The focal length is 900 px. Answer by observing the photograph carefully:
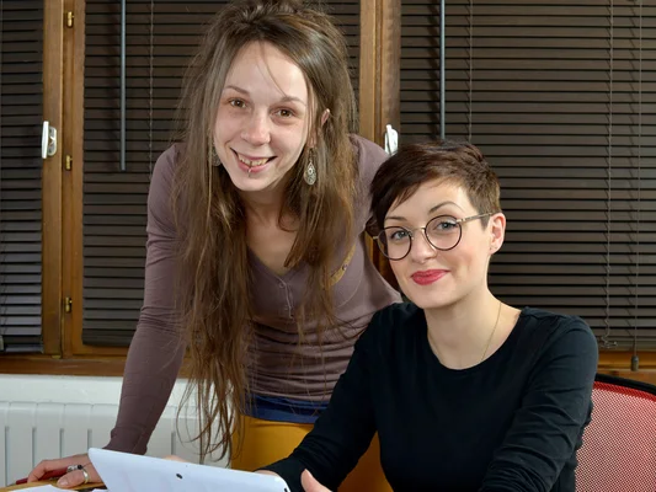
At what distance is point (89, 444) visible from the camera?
250 cm

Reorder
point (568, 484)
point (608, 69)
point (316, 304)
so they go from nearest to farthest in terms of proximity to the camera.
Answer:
point (568, 484)
point (316, 304)
point (608, 69)

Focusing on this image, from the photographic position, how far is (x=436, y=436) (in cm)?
137

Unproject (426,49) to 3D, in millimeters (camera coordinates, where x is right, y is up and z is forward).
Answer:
(278, 555, 2544)

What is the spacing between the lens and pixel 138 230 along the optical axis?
8.58 ft

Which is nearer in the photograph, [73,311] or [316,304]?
[316,304]

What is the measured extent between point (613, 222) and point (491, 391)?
52.3 inches

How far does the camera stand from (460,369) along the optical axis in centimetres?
139

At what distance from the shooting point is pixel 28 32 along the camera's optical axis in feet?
8.53

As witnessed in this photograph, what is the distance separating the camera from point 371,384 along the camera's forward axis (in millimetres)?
1483

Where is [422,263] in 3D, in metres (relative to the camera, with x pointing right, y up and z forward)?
(0.14, -0.03, 1.34)

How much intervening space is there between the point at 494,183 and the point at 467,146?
0.07 meters

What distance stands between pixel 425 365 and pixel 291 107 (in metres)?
0.46

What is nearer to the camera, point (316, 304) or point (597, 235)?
point (316, 304)

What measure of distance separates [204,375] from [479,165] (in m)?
0.64

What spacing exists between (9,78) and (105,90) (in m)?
0.28

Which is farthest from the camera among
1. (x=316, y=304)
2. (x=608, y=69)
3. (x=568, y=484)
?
(x=608, y=69)

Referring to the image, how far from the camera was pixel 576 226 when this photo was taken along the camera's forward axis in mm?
2519

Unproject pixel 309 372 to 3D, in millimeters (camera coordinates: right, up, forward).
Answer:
(-34, -233, 1657)

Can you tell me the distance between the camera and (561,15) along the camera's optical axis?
8.26 feet

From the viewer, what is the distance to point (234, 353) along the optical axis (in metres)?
1.60

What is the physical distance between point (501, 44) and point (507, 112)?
0.62 feet

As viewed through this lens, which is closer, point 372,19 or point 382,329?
point 382,329
